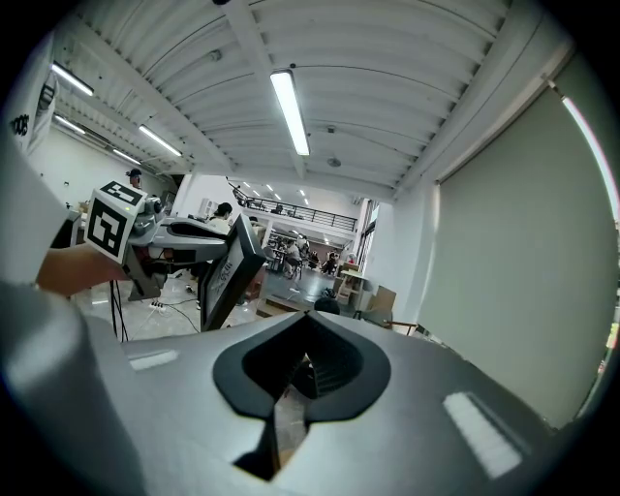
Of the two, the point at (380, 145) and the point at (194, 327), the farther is the point at (380, 145).
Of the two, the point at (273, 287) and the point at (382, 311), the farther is the point at (273, 287).
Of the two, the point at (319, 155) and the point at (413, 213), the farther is the point at (319, 155).
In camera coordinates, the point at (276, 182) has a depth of 3.2 meters.
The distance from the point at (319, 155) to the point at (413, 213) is 1.8 meters.
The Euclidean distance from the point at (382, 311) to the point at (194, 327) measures 2.5 meters.
